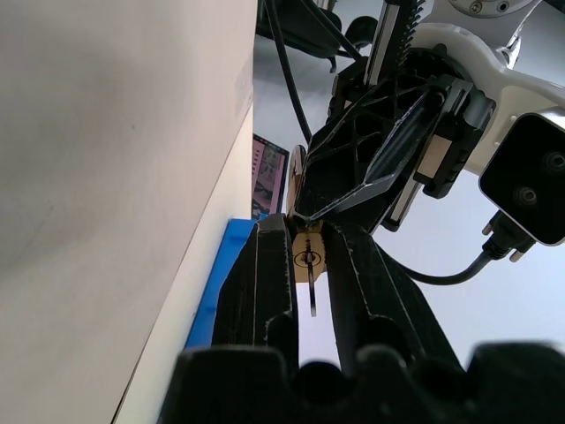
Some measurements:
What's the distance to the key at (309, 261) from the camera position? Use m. ~0.096 m
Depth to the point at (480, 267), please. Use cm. ~18.3 cm
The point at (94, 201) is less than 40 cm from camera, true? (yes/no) yes
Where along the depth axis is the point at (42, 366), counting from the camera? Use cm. ~16.9 cm
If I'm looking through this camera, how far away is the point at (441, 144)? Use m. ~0.130 m
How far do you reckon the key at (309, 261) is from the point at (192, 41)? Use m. ~0.241 m
